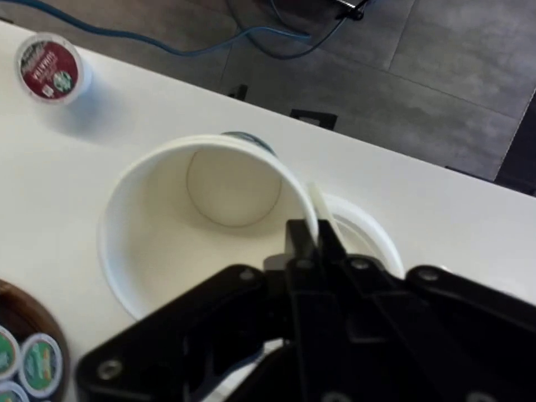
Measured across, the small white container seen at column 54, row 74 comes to 1.9 in.
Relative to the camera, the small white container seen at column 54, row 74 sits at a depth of 11.8 in.
